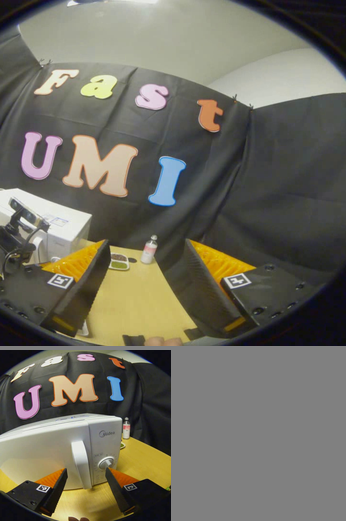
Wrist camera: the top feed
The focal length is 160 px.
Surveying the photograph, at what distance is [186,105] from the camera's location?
94.3 cm

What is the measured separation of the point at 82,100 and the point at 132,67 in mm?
481

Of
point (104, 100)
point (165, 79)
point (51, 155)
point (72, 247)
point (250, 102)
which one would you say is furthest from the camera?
point (250, 102)

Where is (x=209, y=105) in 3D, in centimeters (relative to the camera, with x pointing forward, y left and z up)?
(98.2, -27.4, 54.0)

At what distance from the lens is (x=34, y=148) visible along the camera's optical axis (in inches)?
24.59

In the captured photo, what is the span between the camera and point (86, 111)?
0.745m

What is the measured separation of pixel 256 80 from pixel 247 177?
1251 millimetres

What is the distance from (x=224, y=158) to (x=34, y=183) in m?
1.185

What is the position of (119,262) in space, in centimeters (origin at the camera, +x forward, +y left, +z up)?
(60.0, 24.1, -49.6)

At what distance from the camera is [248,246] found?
0.657 m

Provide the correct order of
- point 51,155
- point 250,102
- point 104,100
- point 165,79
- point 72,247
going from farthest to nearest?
point 250,102, point 165,79, point 104,100, point 51,155, point 72,247

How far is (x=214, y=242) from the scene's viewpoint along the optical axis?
86.5 centimetres

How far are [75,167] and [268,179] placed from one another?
3.490 feet

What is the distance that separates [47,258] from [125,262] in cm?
42.6

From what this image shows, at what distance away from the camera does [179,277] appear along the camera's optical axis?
0.857 metres

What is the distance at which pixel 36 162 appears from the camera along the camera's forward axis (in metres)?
0.631

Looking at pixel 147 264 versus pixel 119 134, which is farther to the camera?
pixel 119 134

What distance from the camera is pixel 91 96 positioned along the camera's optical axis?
75.9 centimetres

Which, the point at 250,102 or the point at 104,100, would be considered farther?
the point at 250,102

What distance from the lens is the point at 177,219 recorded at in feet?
2.845

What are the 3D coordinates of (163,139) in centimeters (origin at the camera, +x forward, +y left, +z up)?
(87.7, 5.4, 22.4)

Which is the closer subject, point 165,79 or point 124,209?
point 124,209

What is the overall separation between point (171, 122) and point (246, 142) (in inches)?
21.68
